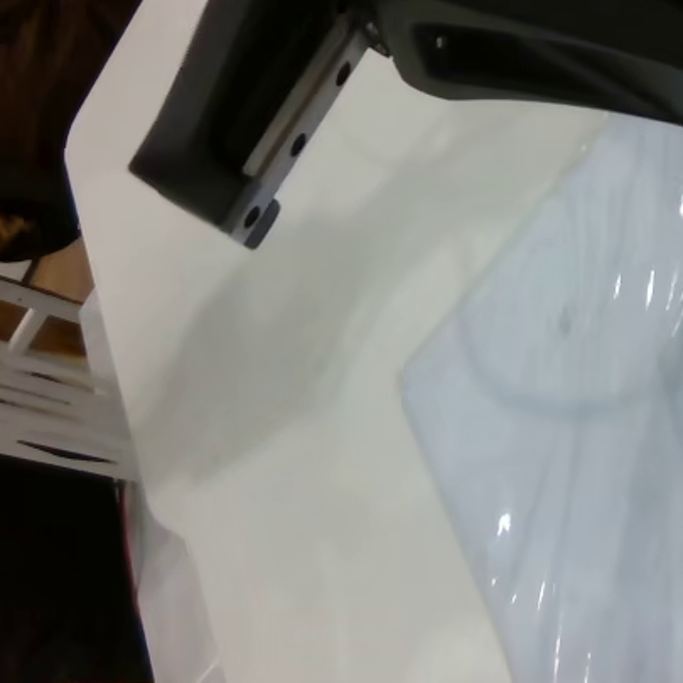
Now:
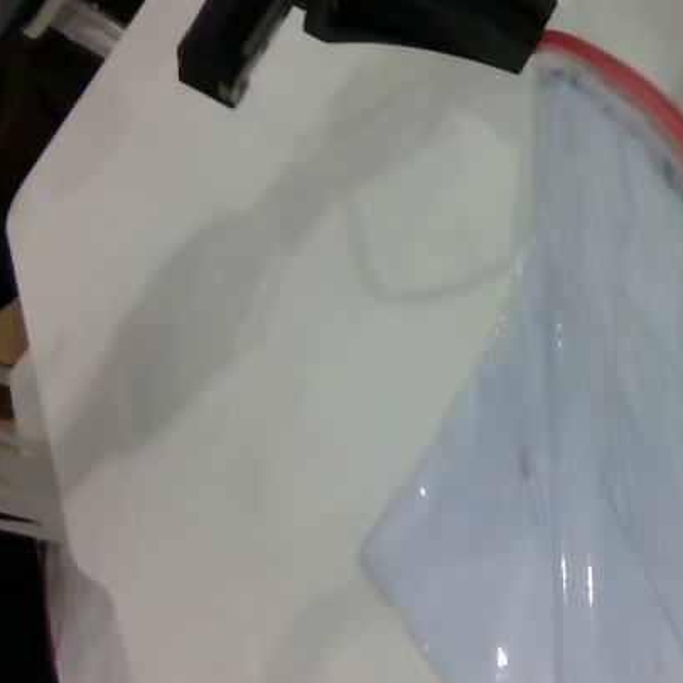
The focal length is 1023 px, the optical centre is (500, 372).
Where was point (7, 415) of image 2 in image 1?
[79, 353]
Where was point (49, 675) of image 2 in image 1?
[132, 612]
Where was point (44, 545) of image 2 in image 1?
[121, 485]
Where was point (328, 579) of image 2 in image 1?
[422, 538]
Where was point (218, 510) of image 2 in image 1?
[298, 459]
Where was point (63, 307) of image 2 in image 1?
[126, 242]
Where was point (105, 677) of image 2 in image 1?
[187, 616]
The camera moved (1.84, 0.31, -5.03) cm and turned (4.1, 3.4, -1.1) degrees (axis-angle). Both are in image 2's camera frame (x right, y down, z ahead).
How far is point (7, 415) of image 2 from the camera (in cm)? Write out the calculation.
Match in image 1: (79, 353)
Lens distortion: small
Without the rotation = (79, 353) rotated by (-4.1, -3.4, 1.1) degrees = (5, 418)
Disparity in y = 418 − 415 = 3 px, too small to triangulate
Estimated depth ≈ 143.7 cm
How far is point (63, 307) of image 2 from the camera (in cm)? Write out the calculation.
Match in image 1: (126, 242)
Lens distortion: small
Without the rotation = (126, 242) rotated by (-4.1, -3.4, 1.1) degrees = (60, 306)
Disparity in x = 60 − 63 = -3 px, too small to triangulate
Estimated depth ≈ 69.5 cm
